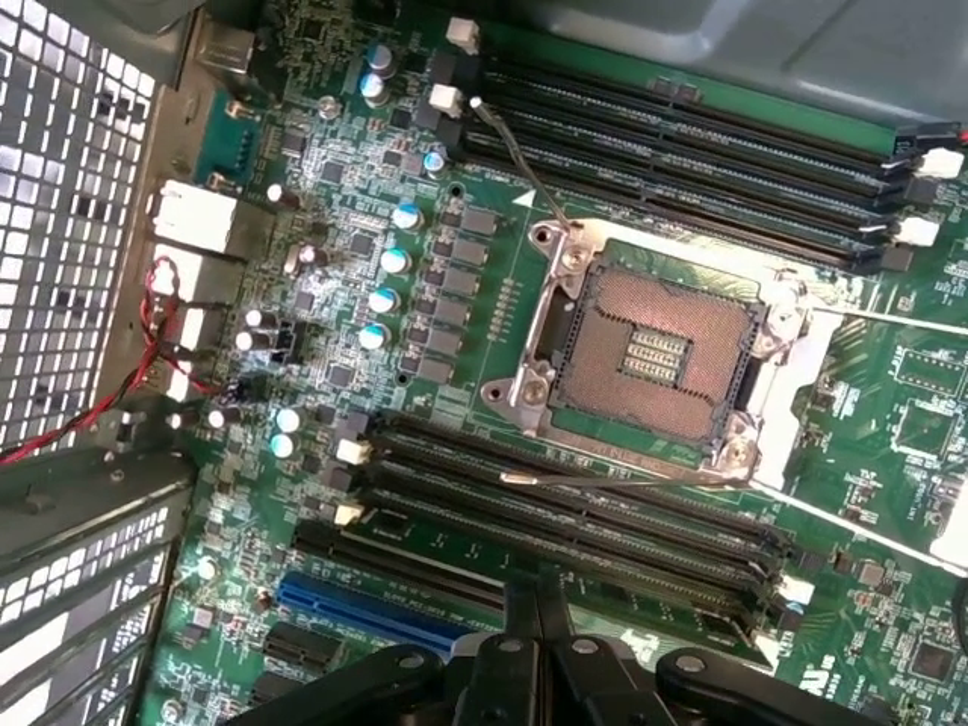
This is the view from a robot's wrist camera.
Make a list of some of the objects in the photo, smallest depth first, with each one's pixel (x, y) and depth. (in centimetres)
1. black RAM slot: [822, 150]; 18.9 cm
2. black RAM slot: [831, 221]; 19.1 cm
3. silver cylindrical capacitor: [381, 61]; 19.3 cm
4. silver cylindrical capacitor: [374, 91]; 19.4 cm
5. silver cylindrical capacitor: [279, 194]; 19.5 cm
6. red and black wire: [156, 313]; 19.5 cm
7. black RAM slot: [508, 100]; 19.5 cm
8. black RAM slot: [598, 188]; 19.5 cm
9. green computer motherboard: [882, 437]; 19.7 cm
10. silver cylindrical capacitor: [254, 318]; 19.9 cm
11. silver cylindrical capacitor: [245, 341]; 20.0 cm
12. black RAM slot: [732, 551]; 20.0 cm
13. silver cylindrical capacitor: [218, 418]; 20.3 cm
14. black RAM slot: [501, 457]; 20.3 cm
15. black RAM slot: [628, 548]; 20.4 cm
16. black RAM slot: [322, 540]; 20.5 cm
17. black RAM slot: [645, 581]; 20.6 cm
18. blue PCIe slot: [300, 592]; 20.7 cm
19. black RAM slot: [286, 642]; 21.1 cm
20. black RAM slot: [269, 685]; 21.4 cm

